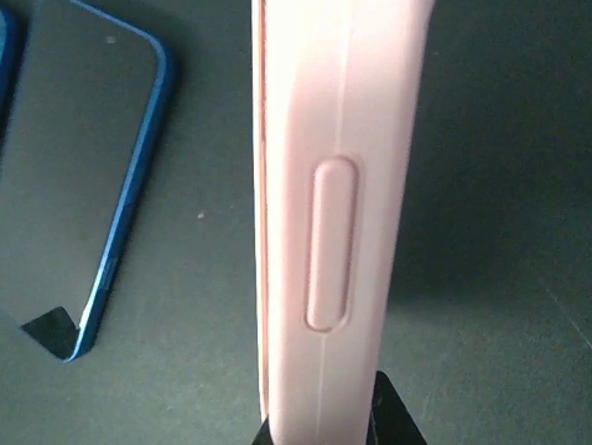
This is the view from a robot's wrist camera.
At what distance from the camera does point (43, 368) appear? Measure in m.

0.236 meters.

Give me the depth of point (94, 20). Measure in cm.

I'd say 19.3 centimeters.

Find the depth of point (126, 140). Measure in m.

It's 0.193 meters away.

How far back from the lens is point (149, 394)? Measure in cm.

Roughly 21.0 centimeters.

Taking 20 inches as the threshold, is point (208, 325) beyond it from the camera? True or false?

false

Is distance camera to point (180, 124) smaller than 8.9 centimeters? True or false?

false

